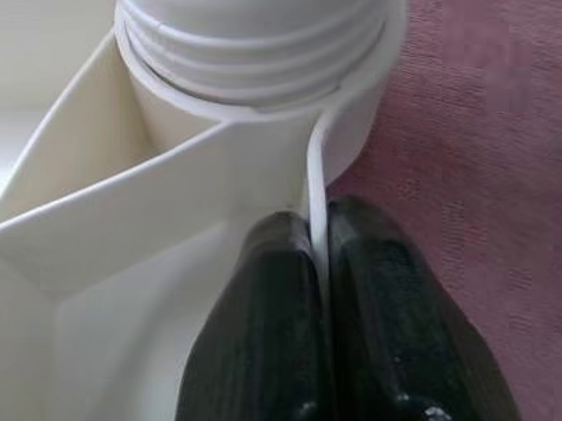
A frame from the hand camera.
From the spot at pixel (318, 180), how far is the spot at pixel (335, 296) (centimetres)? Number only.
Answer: 2.5
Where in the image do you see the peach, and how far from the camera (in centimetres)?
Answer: not in the image
